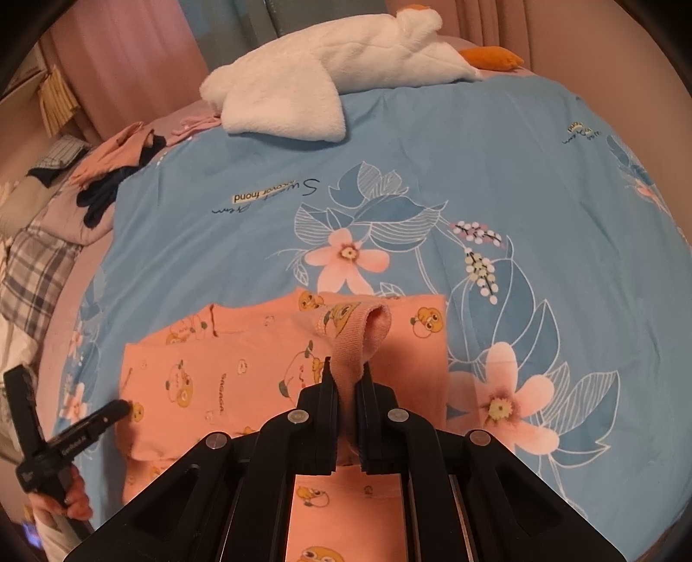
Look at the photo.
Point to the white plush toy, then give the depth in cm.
(329,74), 32.5 centimeters

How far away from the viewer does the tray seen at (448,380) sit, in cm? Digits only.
not visible

